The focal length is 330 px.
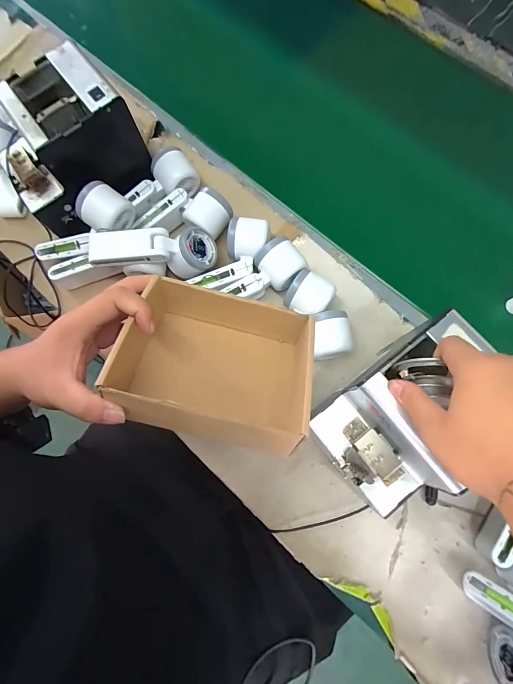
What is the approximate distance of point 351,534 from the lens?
41.2 cm

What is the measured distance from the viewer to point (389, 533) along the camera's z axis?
412 millimetres

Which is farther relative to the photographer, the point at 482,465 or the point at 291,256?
the point at 291,256

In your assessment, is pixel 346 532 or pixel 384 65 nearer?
pixel 346 532

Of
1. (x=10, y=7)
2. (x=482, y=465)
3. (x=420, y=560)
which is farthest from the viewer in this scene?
(x=10, y=7)

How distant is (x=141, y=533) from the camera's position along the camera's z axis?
16.52 inches

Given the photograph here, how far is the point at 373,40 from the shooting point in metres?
0.719

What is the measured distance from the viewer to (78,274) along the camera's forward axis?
1.565 feet

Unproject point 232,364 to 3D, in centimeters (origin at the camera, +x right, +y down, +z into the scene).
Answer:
(-2.6, 2.4, 34.6)

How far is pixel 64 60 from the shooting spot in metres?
0.427

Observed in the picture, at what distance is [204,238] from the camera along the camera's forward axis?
0.465 m

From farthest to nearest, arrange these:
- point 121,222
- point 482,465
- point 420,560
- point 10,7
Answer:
point 10,7 > point 121,222 > point 420,560 > point 482,465

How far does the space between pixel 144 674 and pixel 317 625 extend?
23.8cm

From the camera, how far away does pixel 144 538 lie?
418 millimetres

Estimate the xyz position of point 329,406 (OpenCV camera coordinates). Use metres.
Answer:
(0.080, 0.071, 0.372)

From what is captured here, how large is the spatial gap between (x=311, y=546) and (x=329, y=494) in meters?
0.063

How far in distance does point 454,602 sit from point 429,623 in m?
0.038

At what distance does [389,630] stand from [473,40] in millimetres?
914

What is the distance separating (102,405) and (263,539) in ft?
1.081

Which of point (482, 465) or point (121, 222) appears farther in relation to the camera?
point (121, 222)

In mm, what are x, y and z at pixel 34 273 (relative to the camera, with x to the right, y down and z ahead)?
(-360, -111, 536)

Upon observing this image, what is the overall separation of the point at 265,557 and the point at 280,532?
7.0 cm

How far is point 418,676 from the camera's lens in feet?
1.244
